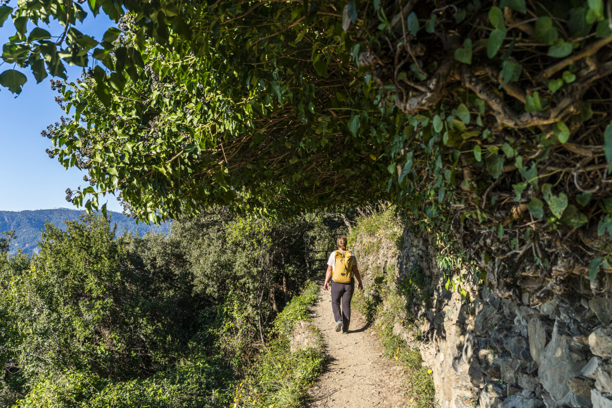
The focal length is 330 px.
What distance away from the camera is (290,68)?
8.36 feet

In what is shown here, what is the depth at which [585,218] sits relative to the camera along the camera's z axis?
1.19 metres

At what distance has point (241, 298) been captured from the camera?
46.7ft

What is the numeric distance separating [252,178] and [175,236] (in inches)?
695

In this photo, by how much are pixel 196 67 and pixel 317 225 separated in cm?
1867

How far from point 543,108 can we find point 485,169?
41 cm

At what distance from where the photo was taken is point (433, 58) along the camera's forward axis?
43.8 inches

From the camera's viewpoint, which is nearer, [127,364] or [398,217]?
[398,217]

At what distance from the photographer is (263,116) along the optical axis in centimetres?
352

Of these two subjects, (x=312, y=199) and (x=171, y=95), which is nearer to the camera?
(x=171, y=95)

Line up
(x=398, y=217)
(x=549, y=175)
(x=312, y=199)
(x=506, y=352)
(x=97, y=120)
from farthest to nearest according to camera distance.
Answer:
(x=398, y=217), (x=312, y=199), (x=97, y=120), (x=506, y=352), (x=549, y=175)

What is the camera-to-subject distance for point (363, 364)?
5797mm

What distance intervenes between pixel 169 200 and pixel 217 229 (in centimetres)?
1376

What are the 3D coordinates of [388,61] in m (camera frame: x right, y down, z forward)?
(0.29, -0.49, 1.16)

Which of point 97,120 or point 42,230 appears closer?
point 97,120

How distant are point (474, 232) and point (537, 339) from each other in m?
0.96

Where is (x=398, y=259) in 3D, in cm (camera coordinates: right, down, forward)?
(221, 132, 797)

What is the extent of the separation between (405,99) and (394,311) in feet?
20.6

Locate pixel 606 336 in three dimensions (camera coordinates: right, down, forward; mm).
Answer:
(1343, 595, 1496)

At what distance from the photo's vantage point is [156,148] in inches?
127

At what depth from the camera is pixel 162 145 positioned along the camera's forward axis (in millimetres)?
3270

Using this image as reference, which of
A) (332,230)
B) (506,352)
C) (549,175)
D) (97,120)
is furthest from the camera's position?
(332,230)

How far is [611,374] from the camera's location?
1.48 meters
